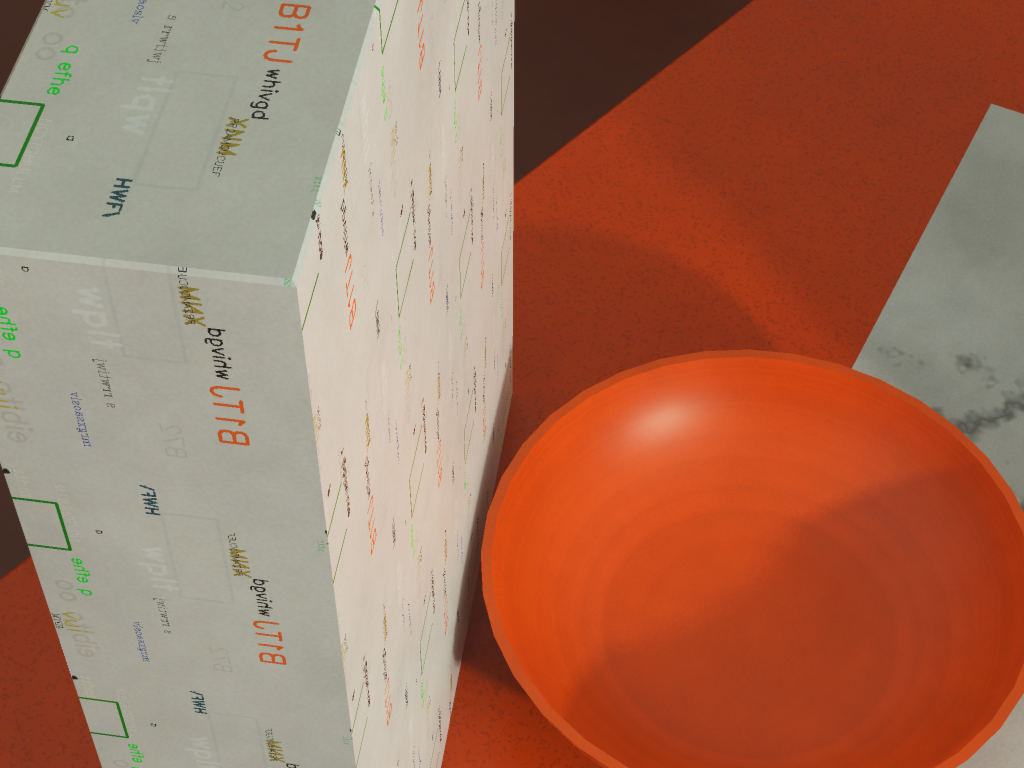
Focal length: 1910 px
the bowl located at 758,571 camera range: 58 centimeters.
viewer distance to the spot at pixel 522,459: 56 centimeters.
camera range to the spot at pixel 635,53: 175 centimeters.
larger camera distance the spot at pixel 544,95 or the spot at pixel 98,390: The spot at pixel 544,95.
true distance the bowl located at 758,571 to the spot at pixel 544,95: 118 centimeters.
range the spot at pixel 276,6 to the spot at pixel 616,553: 30 centimeters.
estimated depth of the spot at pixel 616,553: 58 centimeters.
